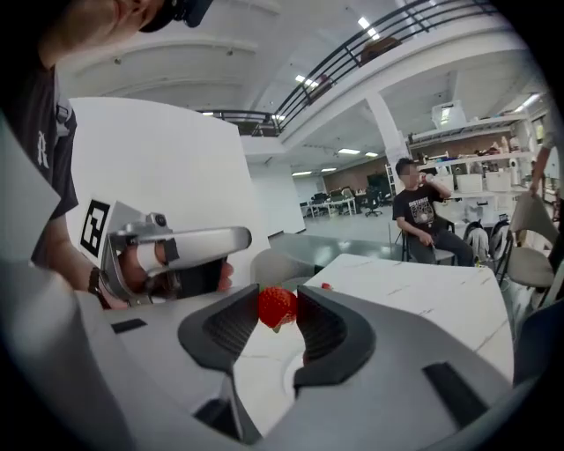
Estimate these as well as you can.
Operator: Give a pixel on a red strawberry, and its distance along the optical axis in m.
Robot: (276, 306), 0.10m
